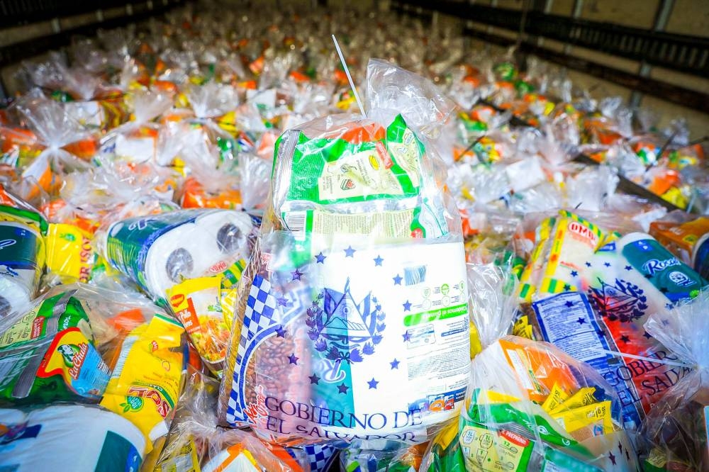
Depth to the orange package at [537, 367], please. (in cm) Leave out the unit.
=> 68
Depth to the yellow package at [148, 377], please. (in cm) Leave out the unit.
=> 66
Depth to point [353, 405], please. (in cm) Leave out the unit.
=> 60
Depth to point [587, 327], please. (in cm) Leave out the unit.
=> 75
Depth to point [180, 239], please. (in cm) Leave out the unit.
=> 81
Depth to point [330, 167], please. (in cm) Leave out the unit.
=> 68
